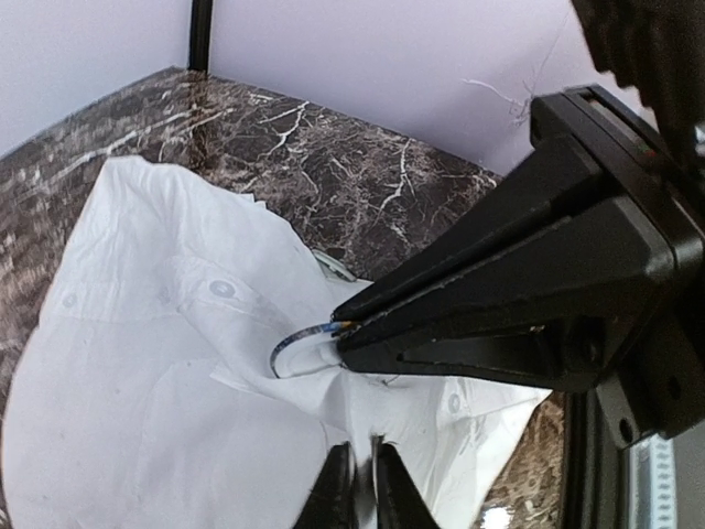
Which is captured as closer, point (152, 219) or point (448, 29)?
point (152, 219)

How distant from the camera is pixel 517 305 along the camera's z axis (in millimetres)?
73

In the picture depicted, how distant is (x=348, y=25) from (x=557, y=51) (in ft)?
1.054

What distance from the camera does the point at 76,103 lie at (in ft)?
1.428

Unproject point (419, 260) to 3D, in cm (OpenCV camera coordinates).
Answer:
(1.8, -0.1, 9.2)

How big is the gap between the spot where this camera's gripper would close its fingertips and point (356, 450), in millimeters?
10

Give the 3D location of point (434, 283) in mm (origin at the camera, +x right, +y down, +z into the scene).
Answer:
(22, 5, 90)

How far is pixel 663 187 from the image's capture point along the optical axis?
0.063m

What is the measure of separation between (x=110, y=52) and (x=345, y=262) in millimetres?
509

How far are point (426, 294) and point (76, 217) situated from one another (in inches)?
14.34

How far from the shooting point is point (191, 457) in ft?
0.623

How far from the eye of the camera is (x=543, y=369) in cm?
9.8

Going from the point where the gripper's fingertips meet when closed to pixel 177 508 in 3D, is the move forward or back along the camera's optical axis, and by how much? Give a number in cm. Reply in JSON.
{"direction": "forward", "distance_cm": 7.5}

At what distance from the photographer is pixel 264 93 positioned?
1.853ft

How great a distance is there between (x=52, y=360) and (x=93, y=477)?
0.087m

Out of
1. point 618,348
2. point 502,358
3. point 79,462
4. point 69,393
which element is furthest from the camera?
point 69,393

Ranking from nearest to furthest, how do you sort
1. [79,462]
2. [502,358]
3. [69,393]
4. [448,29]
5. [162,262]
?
[502,358] < [79,462] < [69,393] < [162,262] < [448,29]

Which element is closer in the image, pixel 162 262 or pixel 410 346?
pixel 410 346

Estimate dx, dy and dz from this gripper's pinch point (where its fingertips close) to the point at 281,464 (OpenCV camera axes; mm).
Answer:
(-40, 65, 108)

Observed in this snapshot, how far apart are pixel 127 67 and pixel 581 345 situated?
68.8 centimetres

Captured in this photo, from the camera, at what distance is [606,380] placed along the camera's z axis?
0.299 ft

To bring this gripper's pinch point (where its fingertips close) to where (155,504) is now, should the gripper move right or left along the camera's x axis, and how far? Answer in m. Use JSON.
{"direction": "left", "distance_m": 0.110}

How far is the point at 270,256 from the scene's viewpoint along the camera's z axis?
11.28 inches

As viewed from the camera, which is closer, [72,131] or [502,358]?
[502,358]

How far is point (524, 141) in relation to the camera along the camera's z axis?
1.741 ft

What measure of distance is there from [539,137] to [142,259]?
0.865 ft

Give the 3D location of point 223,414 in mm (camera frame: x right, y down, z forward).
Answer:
(-75, 93, 212)
